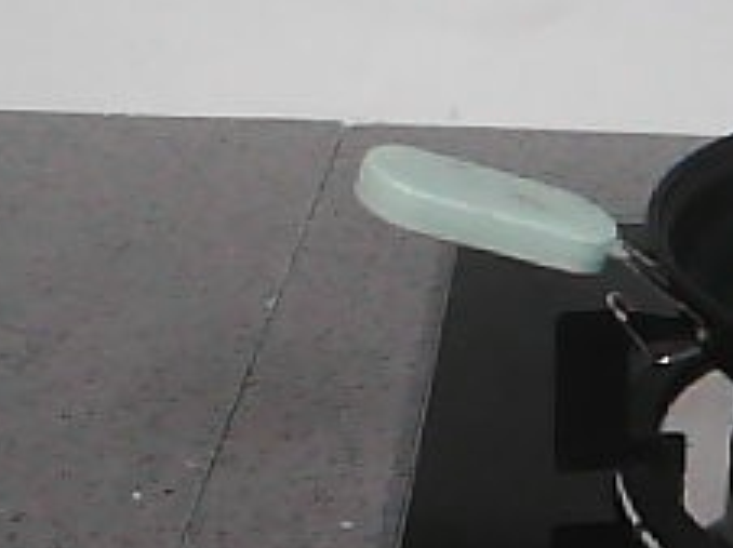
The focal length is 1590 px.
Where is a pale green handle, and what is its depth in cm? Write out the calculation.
Location: (426, 192)
Opposite edges: (362, 174), (614, 246)
Size in the image = sqrt((614 - 362)^2 + (246 - 174)^2) = 262 px
Actual size ≈ 6.4 cm
Distance = focal length * actual size / size in the image = 1590 * 6.4 / 262 = 38.8 cm
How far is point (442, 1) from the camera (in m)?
0.691
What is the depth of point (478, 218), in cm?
37.2
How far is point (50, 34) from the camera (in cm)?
71.1
